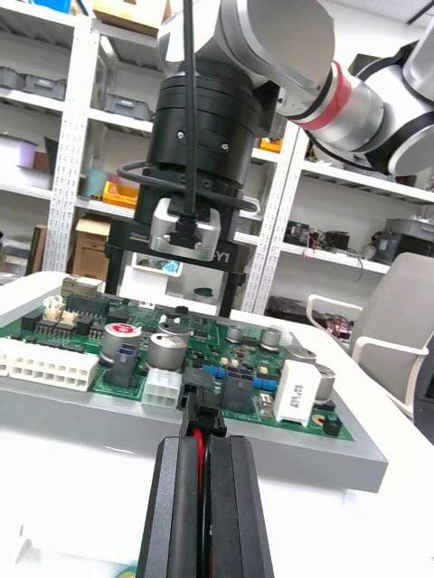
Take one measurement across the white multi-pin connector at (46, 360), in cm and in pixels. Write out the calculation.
Actual span: about 1.6 cm
Edges: (43, 383), (49, 347)
Apparent span = sqrt((49 - 43)^2 + (383 - 347)^2) = 36 px
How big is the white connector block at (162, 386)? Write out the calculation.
Actual span: about 1.5 cm
Edges: (158, 406), (166, 371)
Apparent span = sqrt((166 - 158)^2 + (406 - 371)^2) = 36 px
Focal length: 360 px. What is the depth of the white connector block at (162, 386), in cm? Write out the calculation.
Distance from the camera = focal length * actual span / apparent span = 360 * 1.5 / 36 = 15.0 cm
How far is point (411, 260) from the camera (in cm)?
133.6
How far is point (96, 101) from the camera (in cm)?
227.2
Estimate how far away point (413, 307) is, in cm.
116.7
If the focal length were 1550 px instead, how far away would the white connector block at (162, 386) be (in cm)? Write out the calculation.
Distance from the camera = focal length * actual span / apparent span = 1550 * 1.5 / 36 = 64.6 cm
